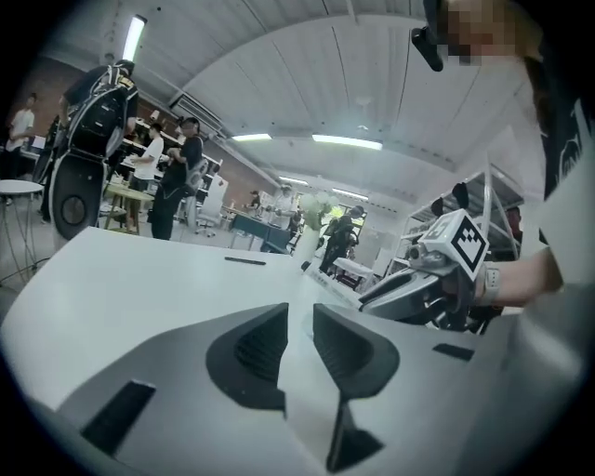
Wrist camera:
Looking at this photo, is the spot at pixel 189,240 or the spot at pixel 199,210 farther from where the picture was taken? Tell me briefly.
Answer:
The spot at pixel 199,210 is the farther one.
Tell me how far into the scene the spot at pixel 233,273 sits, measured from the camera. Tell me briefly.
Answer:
It's roughly 1.1 ft from the lens.
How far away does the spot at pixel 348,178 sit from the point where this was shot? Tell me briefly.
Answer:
It's about 13.3 ft away.
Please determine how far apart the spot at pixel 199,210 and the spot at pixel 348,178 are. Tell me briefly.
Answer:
approx 13.8 ft
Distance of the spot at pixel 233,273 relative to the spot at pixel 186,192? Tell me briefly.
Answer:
My estimate is 4.7 ft.
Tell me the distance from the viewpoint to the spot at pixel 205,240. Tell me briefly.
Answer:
Approximately 8.9 ft.
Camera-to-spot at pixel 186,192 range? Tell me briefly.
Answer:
The depth is 3.9 ft.
